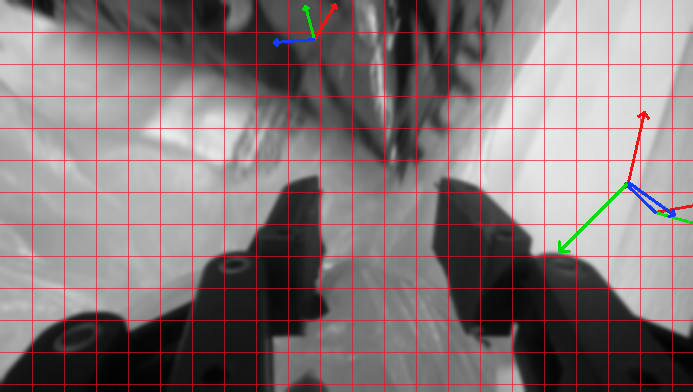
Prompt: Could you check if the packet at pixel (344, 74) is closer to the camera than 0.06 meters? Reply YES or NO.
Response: NO.

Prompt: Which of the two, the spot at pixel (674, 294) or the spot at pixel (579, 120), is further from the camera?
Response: spot at pixel (579, 120)

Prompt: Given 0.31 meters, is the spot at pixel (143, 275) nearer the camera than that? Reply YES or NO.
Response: YES.

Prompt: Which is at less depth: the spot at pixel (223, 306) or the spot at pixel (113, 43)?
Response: spot at pixel (223, 306)

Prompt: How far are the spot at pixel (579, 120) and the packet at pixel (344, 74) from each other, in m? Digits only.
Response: 0.101

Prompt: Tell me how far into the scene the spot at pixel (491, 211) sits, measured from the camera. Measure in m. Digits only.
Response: 0.082

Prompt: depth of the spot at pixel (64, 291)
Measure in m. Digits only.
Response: 0.146

